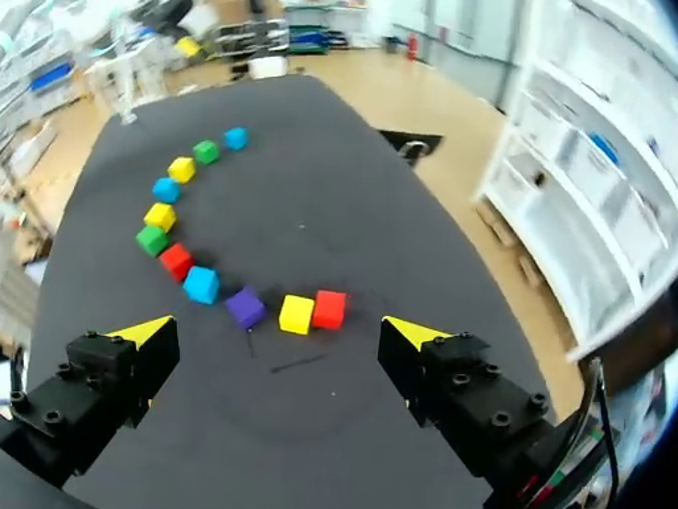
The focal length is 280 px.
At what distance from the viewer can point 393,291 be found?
344 mm

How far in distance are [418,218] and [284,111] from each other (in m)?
0.41

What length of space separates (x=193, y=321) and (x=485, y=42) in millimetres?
4142

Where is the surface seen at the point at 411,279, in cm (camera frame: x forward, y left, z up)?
(35.7, -9.5, -3.4)

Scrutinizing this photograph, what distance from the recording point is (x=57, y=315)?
23.6cm

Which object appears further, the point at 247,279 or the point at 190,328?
the point at 247,279

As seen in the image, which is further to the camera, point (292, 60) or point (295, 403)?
point (292, 60)

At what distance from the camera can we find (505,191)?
1.39 meters

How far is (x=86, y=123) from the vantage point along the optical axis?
71.91 inches

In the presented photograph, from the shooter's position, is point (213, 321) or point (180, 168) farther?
point (180, 168)

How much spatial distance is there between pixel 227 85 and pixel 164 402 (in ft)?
2.71

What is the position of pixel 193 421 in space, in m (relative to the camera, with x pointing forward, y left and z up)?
(0.221, 0.137, -0.177)

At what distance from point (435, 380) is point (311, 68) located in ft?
11.69

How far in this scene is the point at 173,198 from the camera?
0.38 meters

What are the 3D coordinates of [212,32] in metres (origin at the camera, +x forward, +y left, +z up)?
(2.428, 1.490, 2.813)

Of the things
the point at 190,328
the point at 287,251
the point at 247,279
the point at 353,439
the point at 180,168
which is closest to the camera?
the point at 353,439

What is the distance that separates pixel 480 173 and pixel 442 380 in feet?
7.07

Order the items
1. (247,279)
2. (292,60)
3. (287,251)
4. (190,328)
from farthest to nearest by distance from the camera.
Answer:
(292,60) > (287,251) > (247,279) > (190,328)

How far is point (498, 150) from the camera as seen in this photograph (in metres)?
1.31

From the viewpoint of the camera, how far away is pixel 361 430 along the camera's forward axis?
0.24 meters

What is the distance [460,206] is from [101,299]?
1.76 meters

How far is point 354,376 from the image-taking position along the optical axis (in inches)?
10.96

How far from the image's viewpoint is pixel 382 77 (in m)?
2.82
